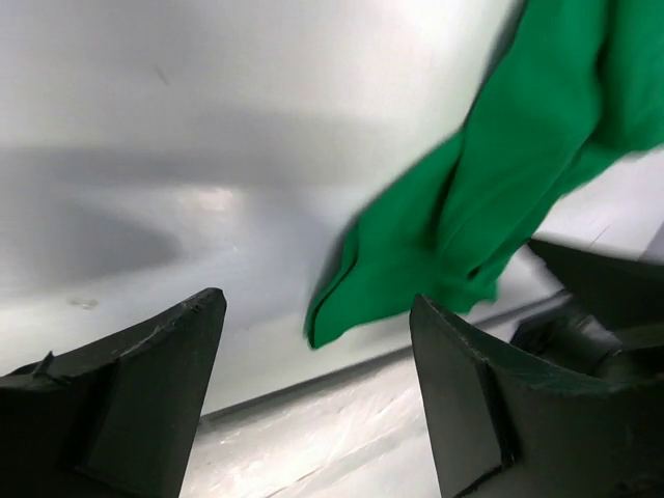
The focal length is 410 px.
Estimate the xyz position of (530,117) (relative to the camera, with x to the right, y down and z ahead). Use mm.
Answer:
(98, -67, 200)

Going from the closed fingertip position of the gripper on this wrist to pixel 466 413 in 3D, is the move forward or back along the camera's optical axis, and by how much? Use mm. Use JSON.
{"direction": "back", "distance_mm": 62}

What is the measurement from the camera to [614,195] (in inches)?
15.68

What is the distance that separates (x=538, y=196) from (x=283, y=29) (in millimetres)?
162

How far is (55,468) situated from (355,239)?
15.4cm

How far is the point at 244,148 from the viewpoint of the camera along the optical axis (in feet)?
0.49

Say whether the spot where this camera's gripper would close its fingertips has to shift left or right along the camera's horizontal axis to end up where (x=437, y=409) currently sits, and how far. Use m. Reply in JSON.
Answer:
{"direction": "right", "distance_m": 0.035}

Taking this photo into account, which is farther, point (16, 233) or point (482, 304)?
point (482, 304)

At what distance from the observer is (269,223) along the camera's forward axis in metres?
0.17

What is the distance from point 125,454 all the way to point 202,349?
0.05m

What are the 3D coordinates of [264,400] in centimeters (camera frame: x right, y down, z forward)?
(-3.9, 8.5, 23.3)

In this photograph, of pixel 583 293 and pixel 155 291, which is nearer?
pixel 155 291

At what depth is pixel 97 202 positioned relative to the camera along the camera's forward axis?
0.13 m

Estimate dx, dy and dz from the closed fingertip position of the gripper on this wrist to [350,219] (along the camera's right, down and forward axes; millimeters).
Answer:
(15, -33, 51)

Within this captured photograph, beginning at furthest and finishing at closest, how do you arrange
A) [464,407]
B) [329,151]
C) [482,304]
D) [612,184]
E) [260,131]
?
[612,184] > [482,304] > [329,151] > [260,131] > [464,407]

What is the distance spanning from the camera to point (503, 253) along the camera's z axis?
255 millimetres

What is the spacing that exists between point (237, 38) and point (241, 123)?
1.07 inches

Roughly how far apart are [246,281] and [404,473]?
1.172 ft

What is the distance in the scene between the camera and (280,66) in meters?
0.14

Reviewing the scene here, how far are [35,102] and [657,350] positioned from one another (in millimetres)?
264

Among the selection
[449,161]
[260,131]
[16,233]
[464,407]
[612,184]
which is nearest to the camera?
[464,407]

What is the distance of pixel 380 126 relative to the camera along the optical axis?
0.18 m

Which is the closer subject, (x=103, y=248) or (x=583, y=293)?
(x=103, y=248)

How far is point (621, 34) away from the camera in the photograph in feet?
0.63

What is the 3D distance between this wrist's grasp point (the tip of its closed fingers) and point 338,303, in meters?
0.07

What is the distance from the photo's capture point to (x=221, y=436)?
21.9 cm

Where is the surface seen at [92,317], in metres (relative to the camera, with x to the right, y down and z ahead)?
(-0.087, 0.024, 0.148)
